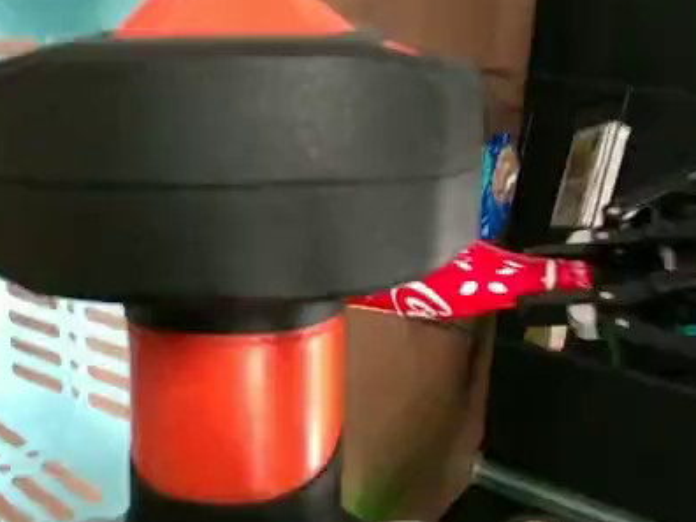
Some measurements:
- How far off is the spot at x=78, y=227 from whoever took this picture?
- roughly 7.4 centimeters
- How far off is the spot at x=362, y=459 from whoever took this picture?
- roughly 99.8 centimeters
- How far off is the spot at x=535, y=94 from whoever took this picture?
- roughly 121.6 centimeters
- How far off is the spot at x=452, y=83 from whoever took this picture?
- roughly 8.7 centimeters
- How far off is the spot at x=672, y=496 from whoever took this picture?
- roughly 129.0 centimeters
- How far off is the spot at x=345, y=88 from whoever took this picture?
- roughly 7.4 centimeters
